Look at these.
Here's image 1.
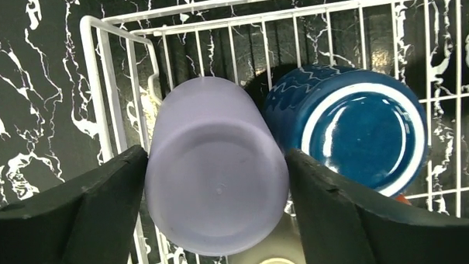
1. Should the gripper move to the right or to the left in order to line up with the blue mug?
right
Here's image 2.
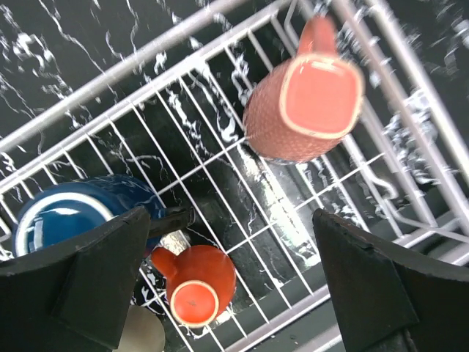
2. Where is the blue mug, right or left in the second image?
left
